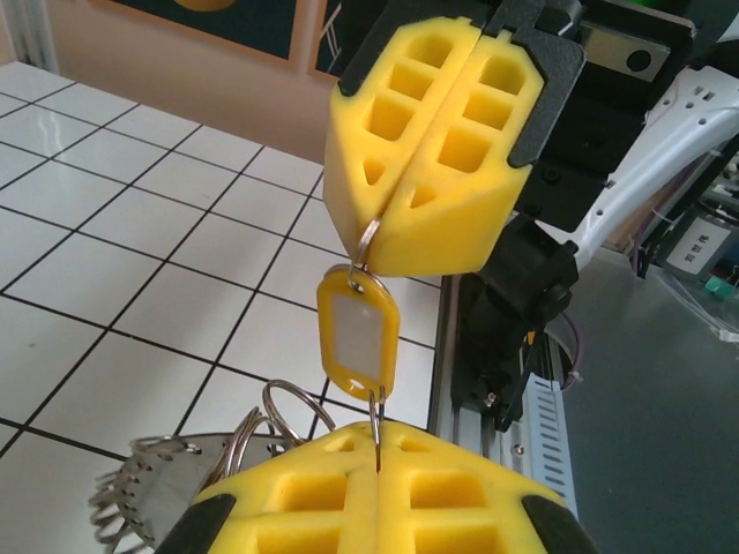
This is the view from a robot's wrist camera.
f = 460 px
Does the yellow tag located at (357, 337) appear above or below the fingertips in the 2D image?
above
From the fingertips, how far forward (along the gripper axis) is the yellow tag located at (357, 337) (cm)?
2.8
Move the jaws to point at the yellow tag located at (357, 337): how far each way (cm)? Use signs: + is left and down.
(0.4, -0.8)
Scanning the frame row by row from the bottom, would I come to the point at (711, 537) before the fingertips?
yes
